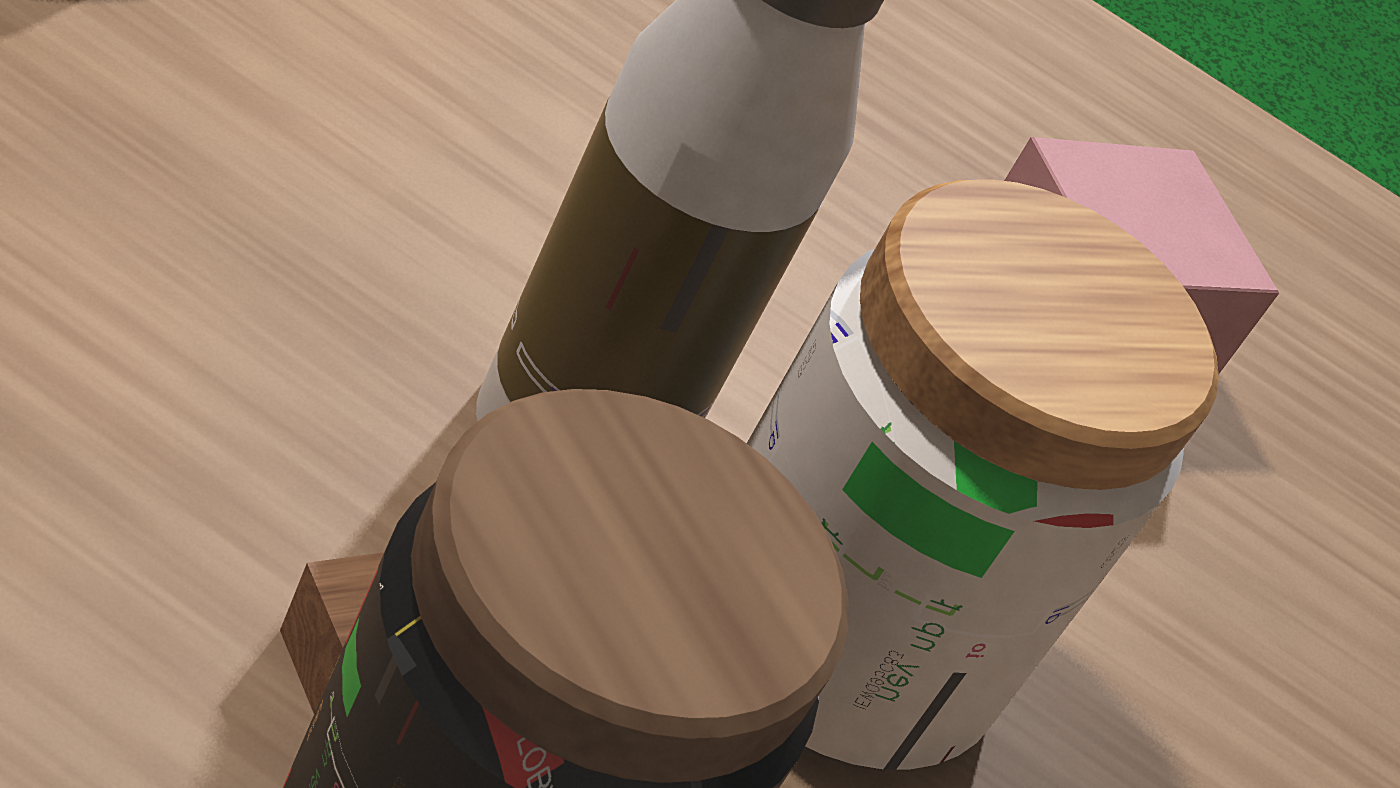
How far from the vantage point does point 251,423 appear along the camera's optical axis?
1.548 feet

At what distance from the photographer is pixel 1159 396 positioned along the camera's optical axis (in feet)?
1.361

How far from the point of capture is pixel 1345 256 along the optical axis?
0.661 meters

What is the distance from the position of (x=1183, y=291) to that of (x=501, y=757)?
17.2cm

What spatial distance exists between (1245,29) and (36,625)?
1.912 meters

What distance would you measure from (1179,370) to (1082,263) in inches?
1.08

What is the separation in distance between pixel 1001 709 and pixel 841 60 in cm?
13.4

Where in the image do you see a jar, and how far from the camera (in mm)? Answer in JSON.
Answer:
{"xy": [587, 613], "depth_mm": 335}

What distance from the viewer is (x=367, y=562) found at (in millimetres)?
432

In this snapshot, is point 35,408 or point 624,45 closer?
point 35,408

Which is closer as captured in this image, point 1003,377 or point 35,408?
point 1003,377

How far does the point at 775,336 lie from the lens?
1.800ft

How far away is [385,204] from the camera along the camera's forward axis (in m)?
0.531

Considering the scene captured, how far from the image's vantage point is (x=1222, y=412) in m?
0.591

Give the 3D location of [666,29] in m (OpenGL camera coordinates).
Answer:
(-0.006, 0.066, -0.428)

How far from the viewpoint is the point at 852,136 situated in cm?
44.0

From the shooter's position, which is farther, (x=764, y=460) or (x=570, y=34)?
(x=570, y=34)

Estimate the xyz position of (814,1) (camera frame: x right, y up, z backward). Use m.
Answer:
(0.020, 0.067, -0.408)
